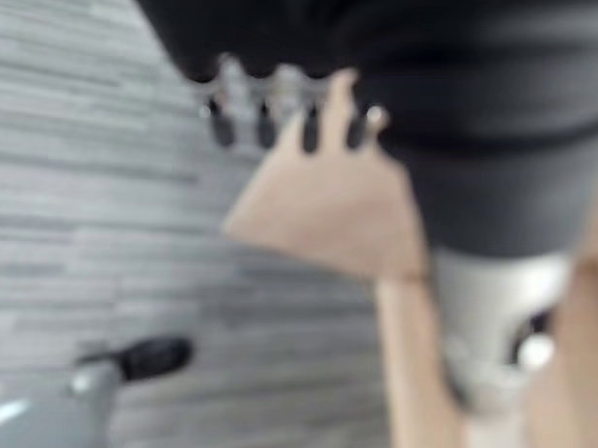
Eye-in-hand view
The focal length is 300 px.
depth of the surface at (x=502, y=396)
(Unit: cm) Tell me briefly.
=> Close to 21.0 cm.
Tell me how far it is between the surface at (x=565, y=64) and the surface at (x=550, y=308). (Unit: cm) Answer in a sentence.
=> It comes to 12.9 cm.
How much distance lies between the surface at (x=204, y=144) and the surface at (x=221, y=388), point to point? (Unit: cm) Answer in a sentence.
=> I'd say 62.1 cm.
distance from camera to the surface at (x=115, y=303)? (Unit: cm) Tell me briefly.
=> 64.5 cm or so.
